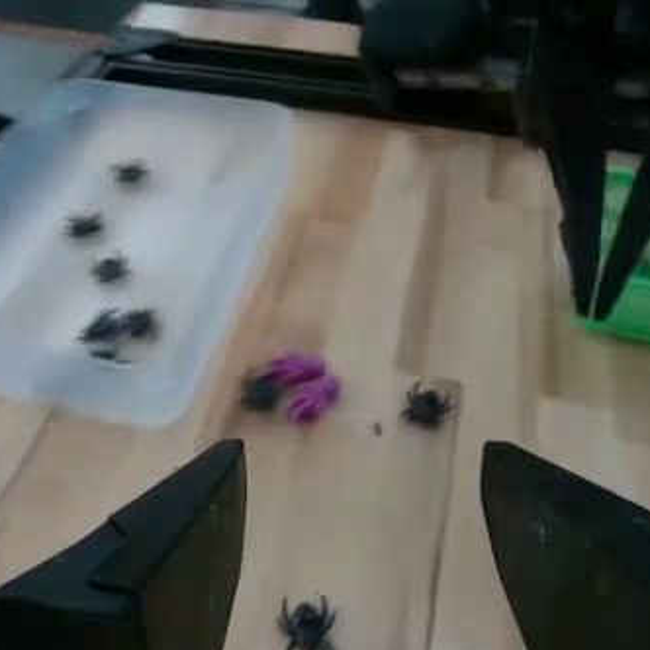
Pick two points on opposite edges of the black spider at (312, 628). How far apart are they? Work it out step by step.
True span ≈ 2.1 cm
Endpoints: (283, 630), (330, 628)
Span in pixels = √((330 − 283)² + (630 − 628)²) = 47 px
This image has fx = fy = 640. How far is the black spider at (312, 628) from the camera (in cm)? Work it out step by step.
Depth = focal length × true span / span in pixels = 640 × 2.1 / 47 = 28.6 cm
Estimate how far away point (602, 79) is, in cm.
19.6
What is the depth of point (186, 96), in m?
0.49
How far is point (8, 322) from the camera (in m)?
0.41
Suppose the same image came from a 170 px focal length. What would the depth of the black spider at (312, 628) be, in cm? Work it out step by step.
Depth = focal length × true span / span in pixels = 170 × 2.1 / 47 = 7.6 cm
